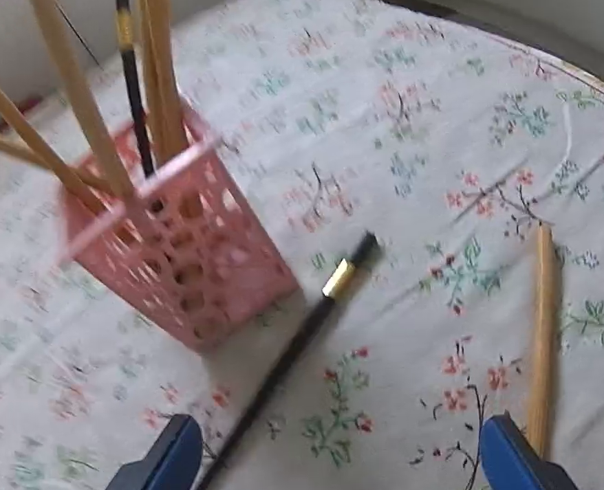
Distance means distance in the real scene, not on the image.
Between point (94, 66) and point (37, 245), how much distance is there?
0.83 m

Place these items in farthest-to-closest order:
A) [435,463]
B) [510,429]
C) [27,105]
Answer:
[27,105]
[435,463]
[510,429]

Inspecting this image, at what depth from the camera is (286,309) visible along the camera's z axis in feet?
0.66

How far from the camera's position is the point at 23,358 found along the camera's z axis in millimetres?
260

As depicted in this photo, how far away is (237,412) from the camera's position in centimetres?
17.8

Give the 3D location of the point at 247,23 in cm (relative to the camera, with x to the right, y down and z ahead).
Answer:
(-6.6, -25.5, 43.4)

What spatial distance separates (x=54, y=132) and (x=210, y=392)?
44.9 centimetres

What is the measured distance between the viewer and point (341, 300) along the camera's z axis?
0.19 meters

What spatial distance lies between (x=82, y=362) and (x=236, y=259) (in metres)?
0.13

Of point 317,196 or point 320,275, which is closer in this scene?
point 320,275

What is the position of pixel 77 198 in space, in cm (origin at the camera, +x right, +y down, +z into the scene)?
(-9.7, -2.3, 16.4)

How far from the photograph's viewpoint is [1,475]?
206 mm

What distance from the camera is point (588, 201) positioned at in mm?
176

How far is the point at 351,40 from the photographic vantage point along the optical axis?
1.103ft

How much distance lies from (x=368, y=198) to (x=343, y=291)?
0.06 m

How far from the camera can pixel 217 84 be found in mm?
367

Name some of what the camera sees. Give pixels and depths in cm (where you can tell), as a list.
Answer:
- gold band (338, 278)
- pink lattice basket (192, 263): 17.7 cm

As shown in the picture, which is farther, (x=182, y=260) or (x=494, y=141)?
(x=494, y=141)
